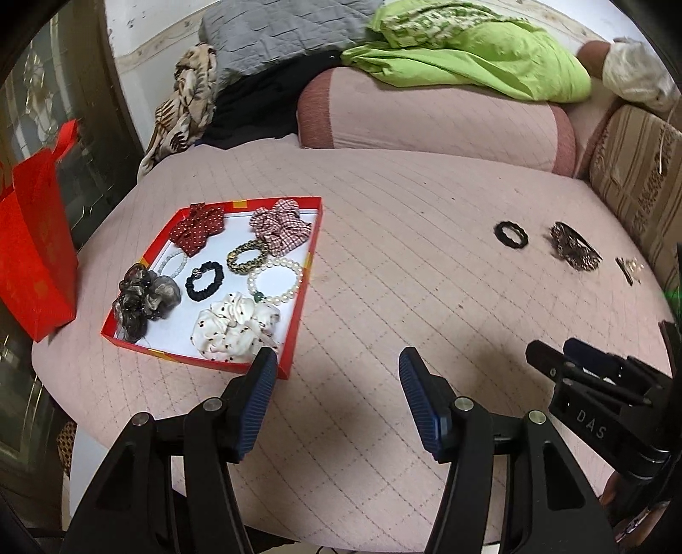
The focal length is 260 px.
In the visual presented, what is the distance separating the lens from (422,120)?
1.681 ft

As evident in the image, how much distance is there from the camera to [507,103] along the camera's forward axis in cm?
43.7

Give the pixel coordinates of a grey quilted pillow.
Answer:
(277, 33)

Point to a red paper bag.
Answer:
[31,260]

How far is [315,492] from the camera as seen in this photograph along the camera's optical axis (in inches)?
6.29

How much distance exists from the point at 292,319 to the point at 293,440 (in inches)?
4.23

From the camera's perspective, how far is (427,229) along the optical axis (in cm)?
35.2

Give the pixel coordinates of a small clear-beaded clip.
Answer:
[630,268]

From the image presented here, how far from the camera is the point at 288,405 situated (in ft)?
0.675

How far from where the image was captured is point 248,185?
1.564ft

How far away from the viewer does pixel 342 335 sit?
25.1 cm

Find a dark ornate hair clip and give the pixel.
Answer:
(573,247)

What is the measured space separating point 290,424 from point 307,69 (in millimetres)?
774

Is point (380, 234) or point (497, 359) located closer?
point (497, 359)

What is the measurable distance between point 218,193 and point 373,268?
0.363 m

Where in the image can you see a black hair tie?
(510, 235)

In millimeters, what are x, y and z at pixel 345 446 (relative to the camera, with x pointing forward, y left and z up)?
(182, -5, -130)

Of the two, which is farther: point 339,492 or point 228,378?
point 228,378

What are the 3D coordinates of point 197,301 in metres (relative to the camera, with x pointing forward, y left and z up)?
(0.280, 0.168, -0.019)

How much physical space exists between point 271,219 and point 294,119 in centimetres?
47.8

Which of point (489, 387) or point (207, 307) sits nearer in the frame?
point (489, 387)

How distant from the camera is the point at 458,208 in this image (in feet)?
1.245

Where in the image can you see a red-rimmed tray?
(304, 293)
